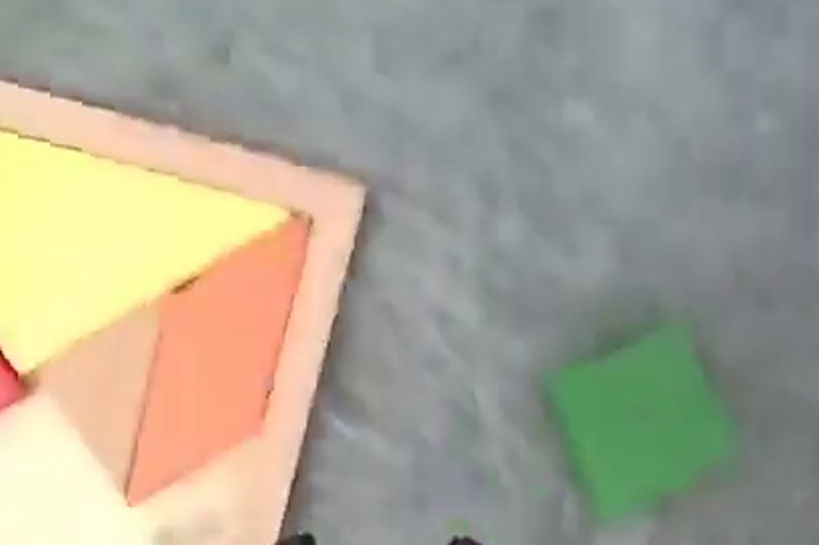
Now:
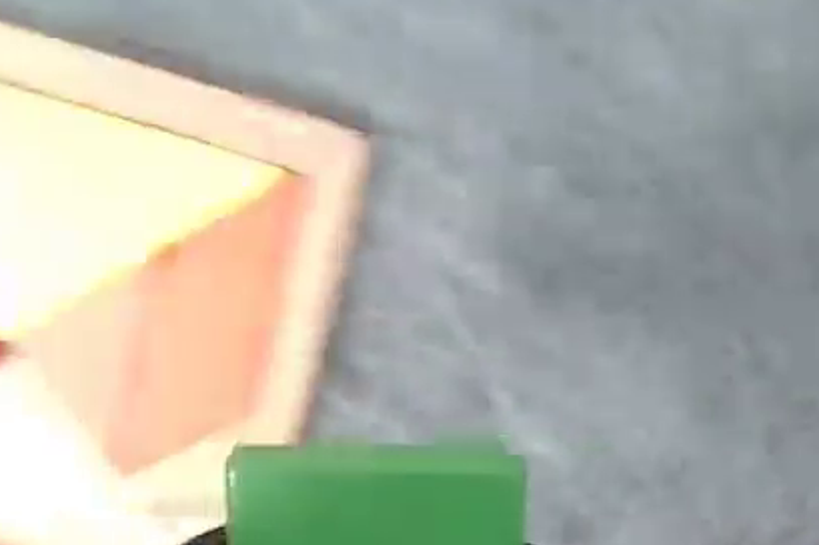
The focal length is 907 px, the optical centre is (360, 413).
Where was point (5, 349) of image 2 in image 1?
[29, 388]
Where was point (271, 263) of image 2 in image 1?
[279, 293]
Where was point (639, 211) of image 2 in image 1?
[594, 246]
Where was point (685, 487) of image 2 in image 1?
[661, 500]
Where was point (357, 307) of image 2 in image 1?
[354, 339]
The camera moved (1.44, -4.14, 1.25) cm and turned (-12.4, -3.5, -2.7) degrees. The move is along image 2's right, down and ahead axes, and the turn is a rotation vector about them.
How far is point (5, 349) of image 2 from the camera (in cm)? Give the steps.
In image 1: (29, 388)
Lens distortion: small
Corrected for the turn = (29, 388) rotated by (12.4, 3.5, 2.7) degrees = (88, 175)
Shift in y = 175 - 349 = -174 px
Pixels from centre = 175 - 413 = -238 px
Depth = (focal length * move down - pixels from centre * move ahead) / shift = (907 * (-4.14) - (-238) * 1.25) / (-174) = (-3754.98 - (-297.5)) / (-174) = -3457.48 / (-174) = 19.9 cm
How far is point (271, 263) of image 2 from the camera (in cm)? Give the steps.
In image 1: (279, 293)
Lens distortion: small
Corrected for the turn = (279, 293) rotated by (12.4, 3.5, 2.7) degrees = (343, 82)
Shift in y = 82 - 263 = -181 px
Pixels from centre = 82 - 413 = -331 px
Depth = (focal length * move down - pixels from centre * move ahead) / shift = (907 * (-4.14) - (-331) * 1.25) / (-181) = (-3754.98 - (-413.75)) / (-181) = -3341.23 / (-181) = 18.5 cm
